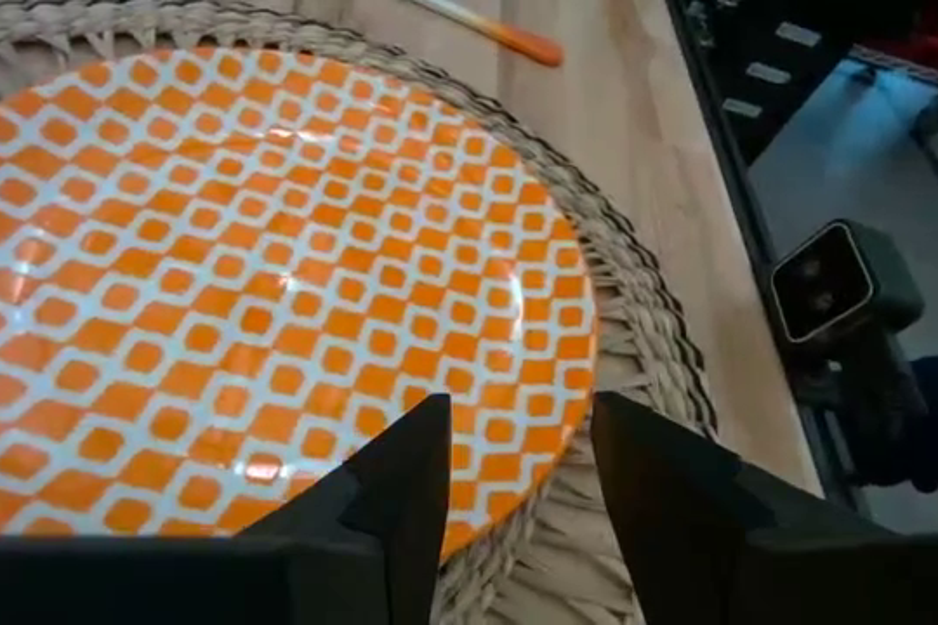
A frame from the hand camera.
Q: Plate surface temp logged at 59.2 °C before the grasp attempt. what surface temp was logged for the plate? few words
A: 59.2 °C
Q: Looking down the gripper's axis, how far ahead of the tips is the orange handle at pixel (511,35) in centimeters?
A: Roughly 29.9 cm.
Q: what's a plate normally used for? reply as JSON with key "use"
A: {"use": "serving or holding food"}
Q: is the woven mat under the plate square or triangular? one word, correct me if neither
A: Round
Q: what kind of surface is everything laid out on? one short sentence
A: It's a light wooden tabletop.
